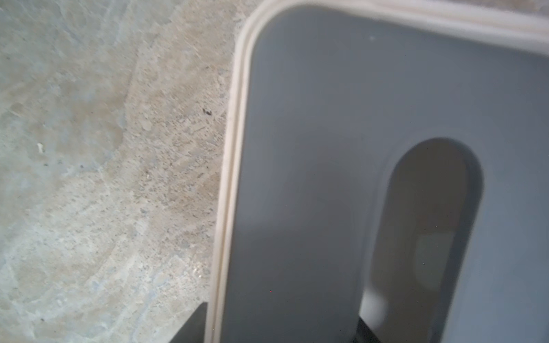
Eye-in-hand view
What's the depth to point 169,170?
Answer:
About 120 millimeters
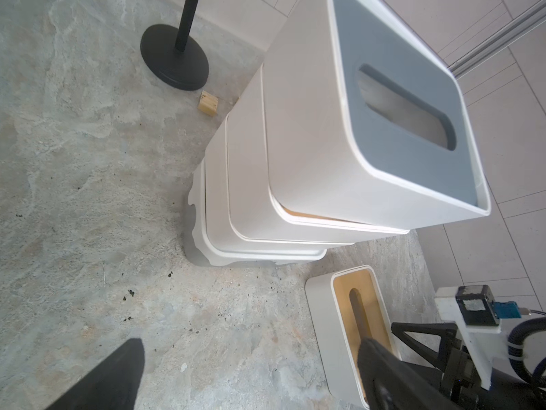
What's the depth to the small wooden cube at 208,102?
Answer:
About 385 millimeters
